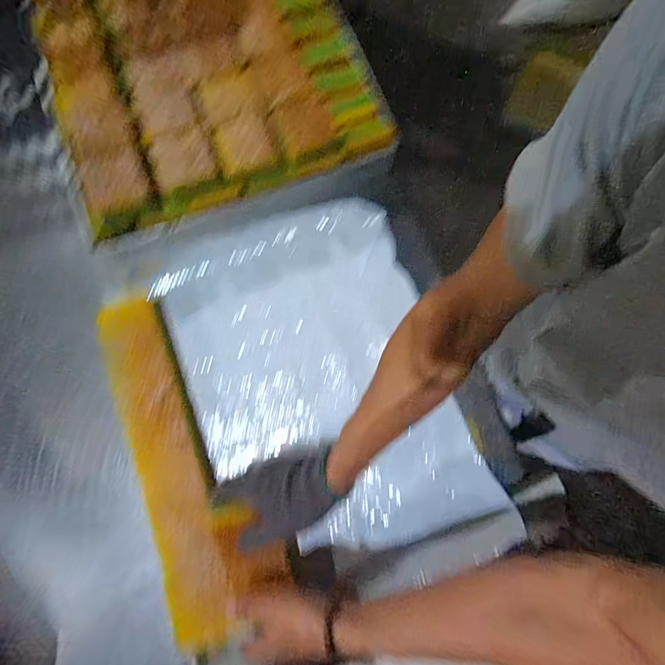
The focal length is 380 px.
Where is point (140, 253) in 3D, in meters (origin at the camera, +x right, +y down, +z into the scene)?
(-0.264, -0.109, 0.537)

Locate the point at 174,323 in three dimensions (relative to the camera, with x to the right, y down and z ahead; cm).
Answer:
(-22.9, -1.4, 57.0)

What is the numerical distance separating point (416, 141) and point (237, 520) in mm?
545

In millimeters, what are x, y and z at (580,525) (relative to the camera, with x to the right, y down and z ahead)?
(284, 221, 431)

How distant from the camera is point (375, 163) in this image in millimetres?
535

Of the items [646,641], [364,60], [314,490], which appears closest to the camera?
[646,641]

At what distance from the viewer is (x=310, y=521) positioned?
1.587 feet

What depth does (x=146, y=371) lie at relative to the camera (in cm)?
55.0

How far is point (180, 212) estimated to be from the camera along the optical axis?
20.64 inches

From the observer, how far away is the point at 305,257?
1.898ft

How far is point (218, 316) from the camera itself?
57.7 centimetres

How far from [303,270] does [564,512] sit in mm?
463

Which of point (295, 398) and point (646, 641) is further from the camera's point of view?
point (295, 398)

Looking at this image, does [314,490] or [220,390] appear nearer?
[314,490]

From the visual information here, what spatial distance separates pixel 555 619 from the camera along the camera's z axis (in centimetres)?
29.2

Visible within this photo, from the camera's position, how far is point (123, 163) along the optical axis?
51.8 centimetres

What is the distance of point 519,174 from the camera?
0.262 metres

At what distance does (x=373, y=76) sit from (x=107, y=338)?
21.21 inches

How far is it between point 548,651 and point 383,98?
0.648m

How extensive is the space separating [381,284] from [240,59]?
362 millimetres

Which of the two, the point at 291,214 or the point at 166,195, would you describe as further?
the point at 291,214

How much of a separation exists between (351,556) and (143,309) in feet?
1.419

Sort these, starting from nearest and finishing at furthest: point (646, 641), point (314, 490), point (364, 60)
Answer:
point (646, 641), point (314, 490), point (364, 60)
